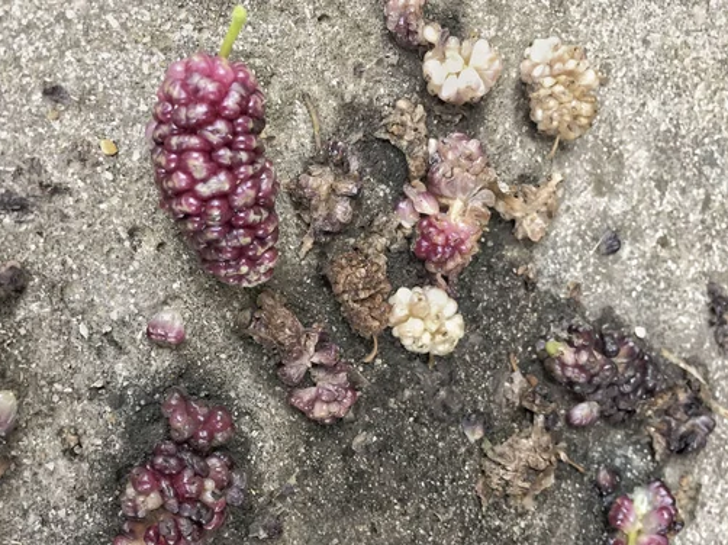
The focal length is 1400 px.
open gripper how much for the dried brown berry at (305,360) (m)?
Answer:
About 0.007m.
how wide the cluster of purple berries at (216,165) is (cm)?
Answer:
1.1cm or so.
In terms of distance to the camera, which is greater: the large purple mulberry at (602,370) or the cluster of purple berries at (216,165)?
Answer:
The farther one is the large purple mulberry.
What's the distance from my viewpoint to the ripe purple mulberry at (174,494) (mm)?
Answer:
I'd estimate 153mm.
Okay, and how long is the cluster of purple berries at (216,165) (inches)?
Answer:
0.9in end to end.
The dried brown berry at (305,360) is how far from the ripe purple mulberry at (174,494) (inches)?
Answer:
Roughly 0.8in in a straight line.
